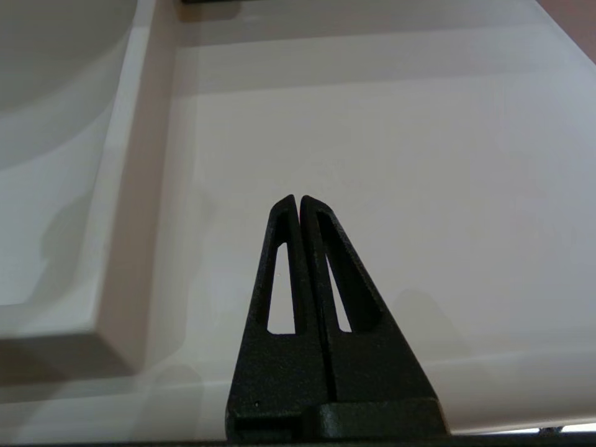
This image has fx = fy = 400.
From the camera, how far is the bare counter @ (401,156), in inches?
Maybe 12.2 in.
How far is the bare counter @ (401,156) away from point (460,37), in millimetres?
About 171 mm.
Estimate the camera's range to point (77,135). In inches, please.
Point (77,135) sits about 14.0 in away.
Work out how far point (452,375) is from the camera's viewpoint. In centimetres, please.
Approximately 22.1 cm.
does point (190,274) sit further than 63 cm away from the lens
No.
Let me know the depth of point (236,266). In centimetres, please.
25.9 cm or so.
